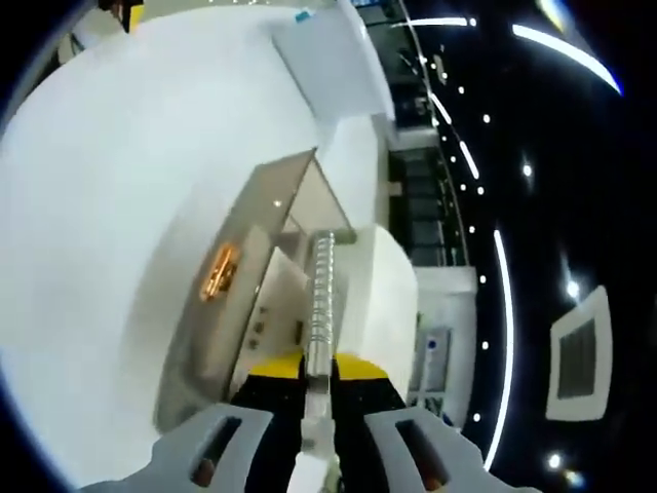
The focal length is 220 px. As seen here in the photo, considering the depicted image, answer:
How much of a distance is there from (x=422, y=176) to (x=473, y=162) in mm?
1717

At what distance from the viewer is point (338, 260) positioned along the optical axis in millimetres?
215

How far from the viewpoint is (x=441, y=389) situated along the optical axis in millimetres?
3371

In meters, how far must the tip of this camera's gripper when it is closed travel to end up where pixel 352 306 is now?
0.058

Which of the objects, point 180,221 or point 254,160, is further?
point 254,160

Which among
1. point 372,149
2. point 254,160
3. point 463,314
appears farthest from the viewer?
point 463,314

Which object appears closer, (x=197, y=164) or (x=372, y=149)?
(x=197, y=164)

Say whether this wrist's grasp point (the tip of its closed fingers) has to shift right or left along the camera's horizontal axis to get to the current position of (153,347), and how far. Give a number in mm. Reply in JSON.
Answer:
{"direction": "left", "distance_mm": 218}

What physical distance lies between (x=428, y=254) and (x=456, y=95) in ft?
13.604

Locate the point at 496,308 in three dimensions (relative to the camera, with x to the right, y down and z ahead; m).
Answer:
(3.399, 1.063, 3.146)

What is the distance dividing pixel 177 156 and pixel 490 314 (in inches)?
195.68

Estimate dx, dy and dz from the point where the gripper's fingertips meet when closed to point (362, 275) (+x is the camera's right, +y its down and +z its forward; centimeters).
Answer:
(2.6, -3.6, 6.8)

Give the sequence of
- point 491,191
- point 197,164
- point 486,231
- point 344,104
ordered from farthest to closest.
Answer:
1. point 486,231
2. point 491,191
3. point 344,104
4. point 197,164

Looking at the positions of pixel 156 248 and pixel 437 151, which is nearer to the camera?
pixel 156 248

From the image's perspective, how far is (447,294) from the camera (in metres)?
4.438

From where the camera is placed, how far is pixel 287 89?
45.9 centimetres

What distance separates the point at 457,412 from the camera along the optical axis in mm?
2958

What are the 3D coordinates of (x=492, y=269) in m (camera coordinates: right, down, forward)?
(3.486, 0.315, 3.460)

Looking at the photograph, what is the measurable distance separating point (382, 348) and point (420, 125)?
22.432 ft

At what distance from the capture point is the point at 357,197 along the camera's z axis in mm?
978

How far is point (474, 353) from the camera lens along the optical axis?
11.452 ft

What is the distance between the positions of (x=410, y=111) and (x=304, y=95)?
634.6 centimetres

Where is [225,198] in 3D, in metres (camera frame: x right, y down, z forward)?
(-0.152, -0.087, 0.310)

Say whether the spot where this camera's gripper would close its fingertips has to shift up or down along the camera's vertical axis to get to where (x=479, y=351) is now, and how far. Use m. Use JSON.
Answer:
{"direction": "down", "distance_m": 2.021}

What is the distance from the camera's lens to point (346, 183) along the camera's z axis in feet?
2.765

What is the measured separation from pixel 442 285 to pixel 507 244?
6.349 feet

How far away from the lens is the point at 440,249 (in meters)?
4.694
